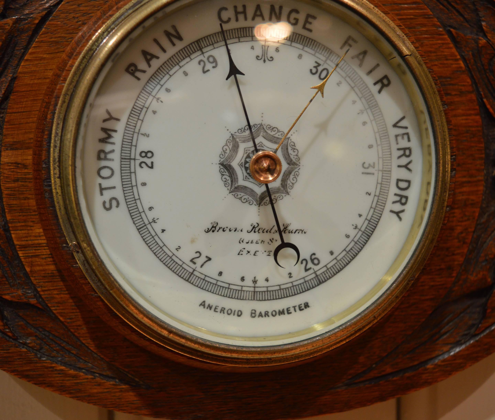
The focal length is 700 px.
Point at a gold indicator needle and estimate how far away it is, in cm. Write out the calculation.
Position in the image: (318, 89)
Edges: (275, 152), (348, 48)
Apparent span = √((348 − 275)² + (152 − 48)²) = 127 px
Actual span ≈ 7.0 cm
Distance from the camera = focal length × actual span ÷ apparent span = 700 × 7.0 ÷ 127 = 38.6 cm
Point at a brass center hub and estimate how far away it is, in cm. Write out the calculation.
Position in the image: (265, 166)
Edges: (263, 183), (267, 150)
Apparent span = √((267 − 263)² + (183 − 150)²) = 33 px
Actual span ≈ 1.8 cm
Distance from the camera = focal length × actual span ÷ apparent span = 700 × 1.8 ÷ 33 = 38.2 cm
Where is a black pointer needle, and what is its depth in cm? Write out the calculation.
Position in the image: (235, 72)
Edges: (220, 25), (295, 264)
Apparent span = √((295 − 220)² + (264 − 25)²) = 250 px
Actual span ≈ 14.0 cm
Distance from the camera = focal length × actual span ÷ apparent span = 700 × 14.0 ÷ 250 = 39.2 cm
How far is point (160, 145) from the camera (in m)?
0.375
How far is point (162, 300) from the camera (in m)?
0.379
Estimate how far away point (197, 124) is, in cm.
38.0
